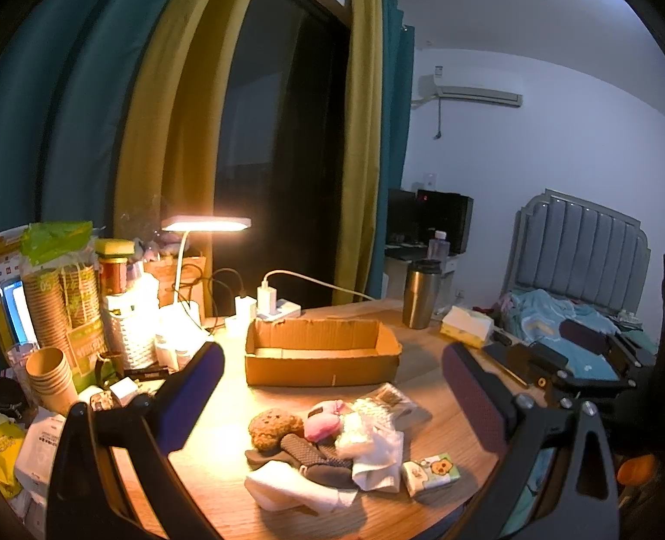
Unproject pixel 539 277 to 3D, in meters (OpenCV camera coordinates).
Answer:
(1.709, 0.057, 1.700)

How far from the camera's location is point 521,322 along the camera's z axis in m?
1.220

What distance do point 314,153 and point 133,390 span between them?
1250 millimetres

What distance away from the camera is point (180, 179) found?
22.26 inches

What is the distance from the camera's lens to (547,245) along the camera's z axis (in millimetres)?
1626

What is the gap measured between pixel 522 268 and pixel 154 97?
244.2 centimetres

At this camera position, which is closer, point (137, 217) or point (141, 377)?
point (141, 377)

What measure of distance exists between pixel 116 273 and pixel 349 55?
1.325 meters

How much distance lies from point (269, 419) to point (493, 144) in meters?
2.429

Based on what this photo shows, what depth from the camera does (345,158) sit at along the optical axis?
1.085m

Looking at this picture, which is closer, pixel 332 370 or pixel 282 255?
pixel 332 370

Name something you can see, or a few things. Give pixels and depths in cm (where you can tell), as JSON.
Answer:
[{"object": "pink plush", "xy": [324, 424], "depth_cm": 29.3}, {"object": "lit desk lamp", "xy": [205, 224], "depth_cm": 35.8}, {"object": "white basket", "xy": [130, 337], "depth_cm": 33.2}, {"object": "tissue pack", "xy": [429, 472], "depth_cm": 22.7}, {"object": "brown plush", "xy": [274, 428], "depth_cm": 28.4}, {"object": "empty cardboard box", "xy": [322, 357]}]

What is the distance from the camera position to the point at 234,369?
0.431 metres

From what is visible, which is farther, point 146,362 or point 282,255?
point 282,255

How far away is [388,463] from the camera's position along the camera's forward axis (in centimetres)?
24.5

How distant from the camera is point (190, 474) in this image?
0.207 metres

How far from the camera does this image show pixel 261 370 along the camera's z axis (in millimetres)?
376

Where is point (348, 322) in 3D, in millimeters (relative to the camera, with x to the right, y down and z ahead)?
(31, 103, 519)
